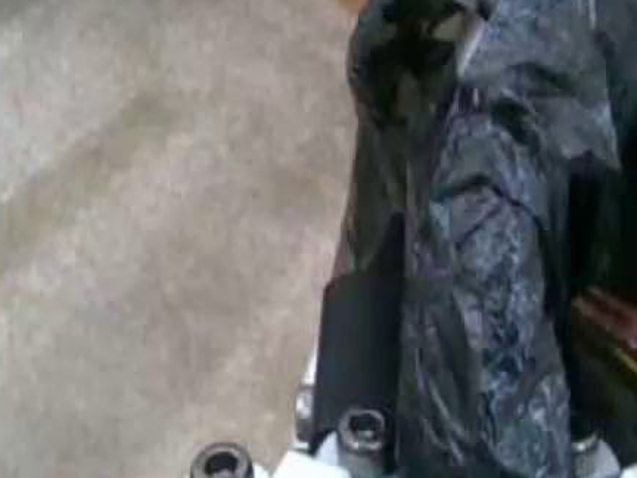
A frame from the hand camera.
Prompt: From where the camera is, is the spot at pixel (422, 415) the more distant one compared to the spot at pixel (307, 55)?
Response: no

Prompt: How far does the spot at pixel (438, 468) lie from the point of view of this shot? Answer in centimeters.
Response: Somewhere near 8.7 centimetres.

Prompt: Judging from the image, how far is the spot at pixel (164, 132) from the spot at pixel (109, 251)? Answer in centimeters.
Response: Somewhere around 10.5 centimetres.

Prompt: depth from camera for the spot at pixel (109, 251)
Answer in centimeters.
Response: 55.2 centimetres from the camera.

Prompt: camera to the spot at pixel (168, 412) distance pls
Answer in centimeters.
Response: Maybe 49.7 centimetres.

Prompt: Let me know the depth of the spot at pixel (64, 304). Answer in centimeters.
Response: It's about 52.2 centimetres away.

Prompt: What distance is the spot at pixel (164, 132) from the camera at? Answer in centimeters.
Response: It's roughly 62.0 centimetres from the lens.

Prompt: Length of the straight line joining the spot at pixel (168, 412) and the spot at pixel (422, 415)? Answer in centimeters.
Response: Somewhere around 43.0 centimetres.

